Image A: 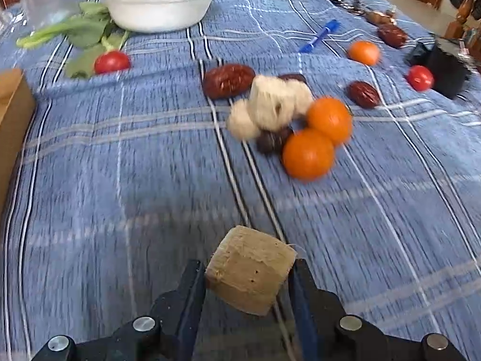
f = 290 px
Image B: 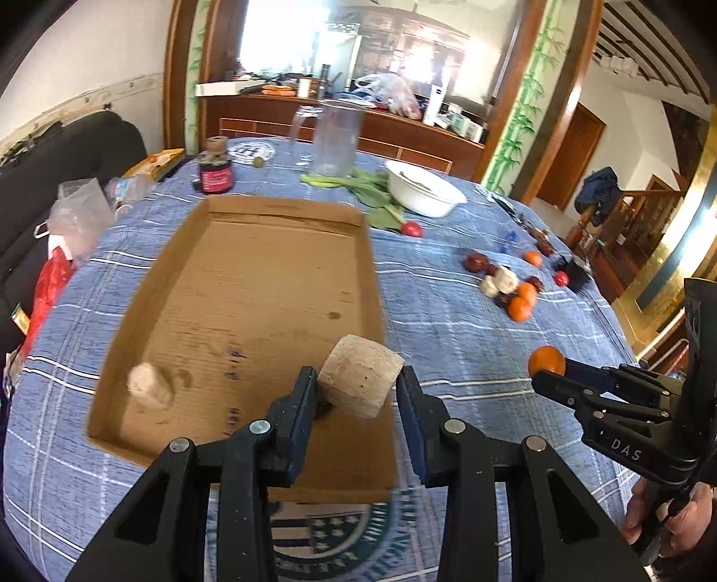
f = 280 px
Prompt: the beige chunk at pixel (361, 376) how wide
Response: 0.029 m

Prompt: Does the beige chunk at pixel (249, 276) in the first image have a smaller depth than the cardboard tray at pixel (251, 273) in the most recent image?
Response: yes

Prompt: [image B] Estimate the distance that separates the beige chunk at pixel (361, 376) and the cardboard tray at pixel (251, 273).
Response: 0.202 m

